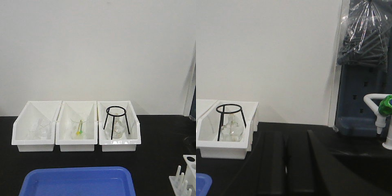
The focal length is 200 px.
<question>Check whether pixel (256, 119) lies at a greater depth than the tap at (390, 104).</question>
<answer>yes</answer>
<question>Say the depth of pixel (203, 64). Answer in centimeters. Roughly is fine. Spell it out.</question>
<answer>seventy-nine centimetres</answer>
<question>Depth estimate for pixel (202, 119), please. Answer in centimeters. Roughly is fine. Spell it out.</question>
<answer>sixty centimetres</answer>
